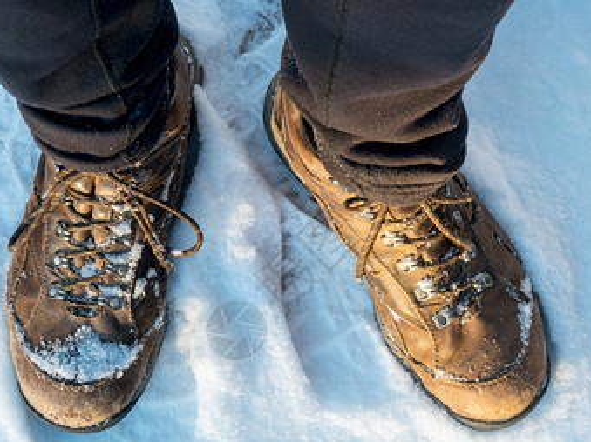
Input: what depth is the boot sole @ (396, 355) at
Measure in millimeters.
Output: About 717 millimetres.
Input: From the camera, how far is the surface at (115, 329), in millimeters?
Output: About 664 millimetres.
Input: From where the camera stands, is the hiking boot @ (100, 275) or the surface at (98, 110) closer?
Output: The surface at (98, 110).
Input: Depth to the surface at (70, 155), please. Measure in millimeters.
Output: About 574 millimetres.
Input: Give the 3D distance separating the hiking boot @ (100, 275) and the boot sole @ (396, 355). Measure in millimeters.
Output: About 220 millimetres.
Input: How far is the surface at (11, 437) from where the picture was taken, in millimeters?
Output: About 696 millimetres.
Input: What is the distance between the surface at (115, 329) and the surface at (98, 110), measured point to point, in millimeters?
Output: About 175 millimetres.
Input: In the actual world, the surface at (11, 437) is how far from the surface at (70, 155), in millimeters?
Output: About 234 millimetres.
